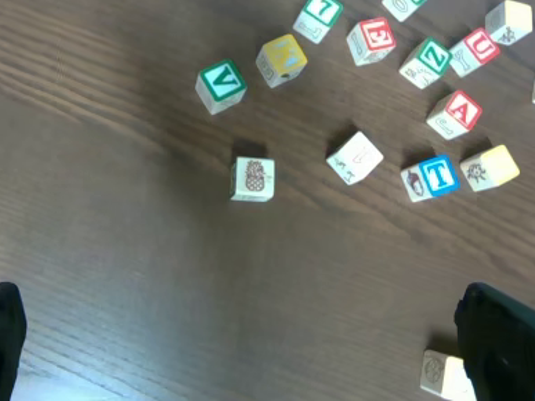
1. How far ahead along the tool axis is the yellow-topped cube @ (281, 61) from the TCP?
Approx. 12.1 inches.
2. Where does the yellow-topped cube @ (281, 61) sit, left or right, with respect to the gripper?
Right.
